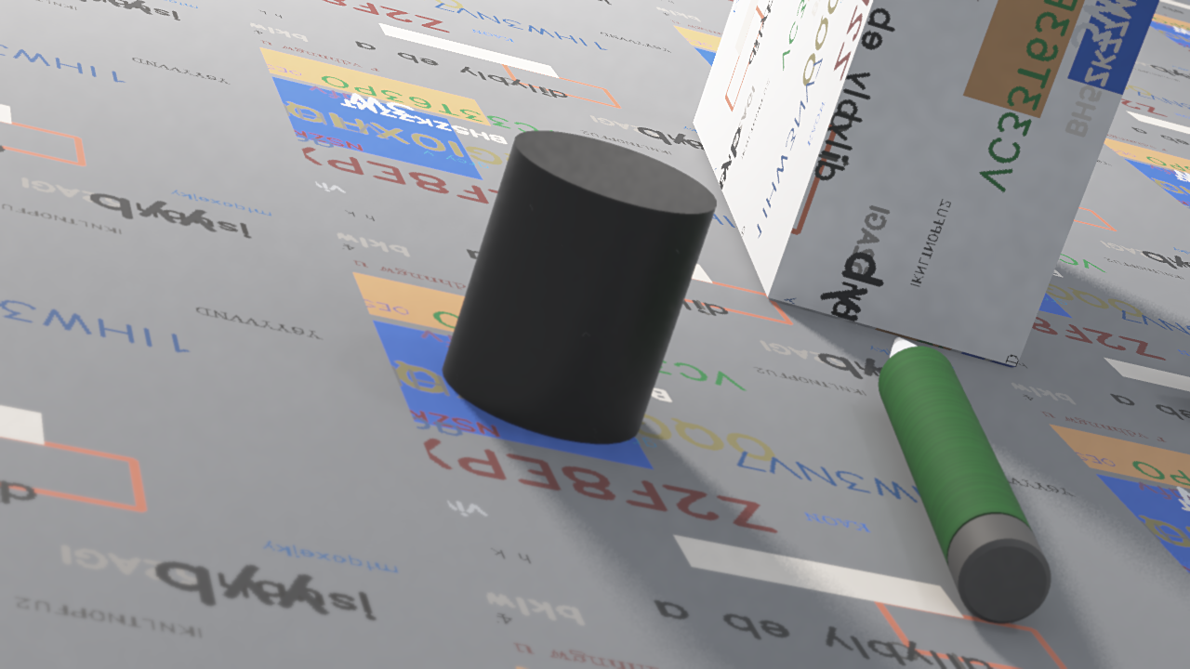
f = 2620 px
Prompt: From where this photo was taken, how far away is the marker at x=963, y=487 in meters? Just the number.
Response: 0.473

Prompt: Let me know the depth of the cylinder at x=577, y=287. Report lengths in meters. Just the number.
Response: 0.463

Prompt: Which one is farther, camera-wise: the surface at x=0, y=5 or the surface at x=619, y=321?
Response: surface at x=0, y=5

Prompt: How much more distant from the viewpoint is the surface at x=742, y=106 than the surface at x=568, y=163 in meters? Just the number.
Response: 0.208

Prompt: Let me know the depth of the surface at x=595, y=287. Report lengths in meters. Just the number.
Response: 0.463

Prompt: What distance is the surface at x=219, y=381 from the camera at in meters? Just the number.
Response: 0.448

